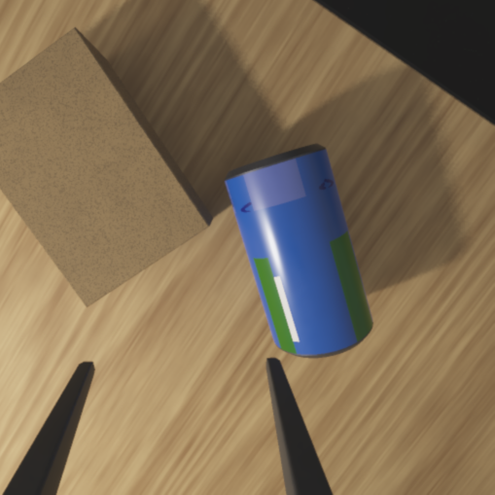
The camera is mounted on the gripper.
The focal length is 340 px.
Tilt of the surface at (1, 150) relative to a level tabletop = 0 degrees
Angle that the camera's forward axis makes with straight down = 11 degrees
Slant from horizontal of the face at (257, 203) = 35 degrees
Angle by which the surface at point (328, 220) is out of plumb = 60 degrees
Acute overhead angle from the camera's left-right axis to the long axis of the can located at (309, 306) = 73 degrees
